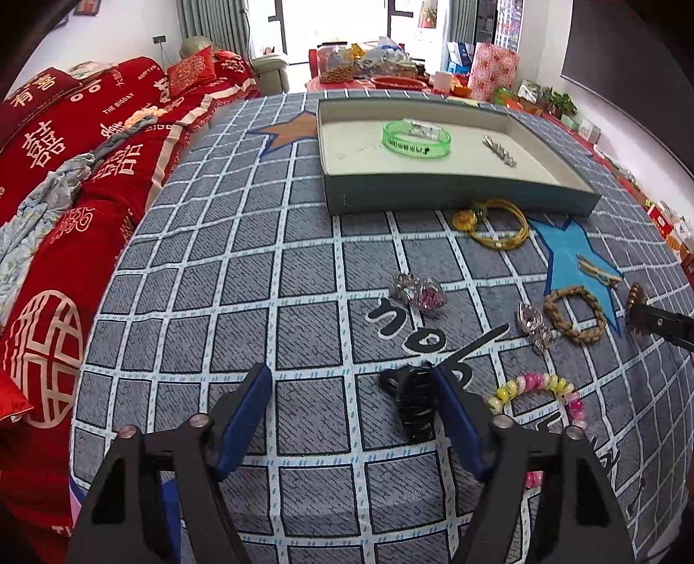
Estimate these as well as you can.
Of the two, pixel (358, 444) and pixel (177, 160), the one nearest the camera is pixel (358, 444).
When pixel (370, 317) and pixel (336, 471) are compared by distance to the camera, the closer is pixel (336, 471).
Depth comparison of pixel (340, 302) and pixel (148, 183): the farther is pixel (148, 183).
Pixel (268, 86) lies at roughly 175 cm from the camera.
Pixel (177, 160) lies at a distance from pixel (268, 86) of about 164 cm.
